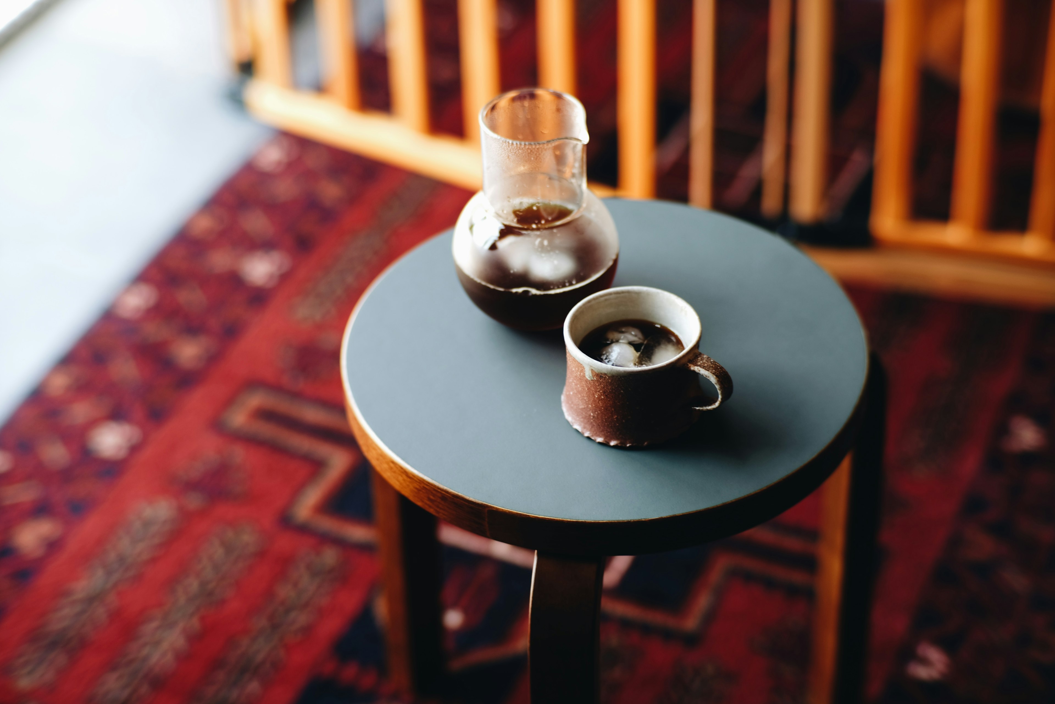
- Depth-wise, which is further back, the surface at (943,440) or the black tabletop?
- The surface at (943,440).
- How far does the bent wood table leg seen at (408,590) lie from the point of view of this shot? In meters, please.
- About 1.33 meters.
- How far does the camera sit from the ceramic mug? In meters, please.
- About 1.02 meters.
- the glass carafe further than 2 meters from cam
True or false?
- False.
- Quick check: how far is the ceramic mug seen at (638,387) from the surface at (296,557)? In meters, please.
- About 0.61 meters.
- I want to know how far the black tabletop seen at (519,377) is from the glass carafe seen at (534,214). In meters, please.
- About 0.11 meters.
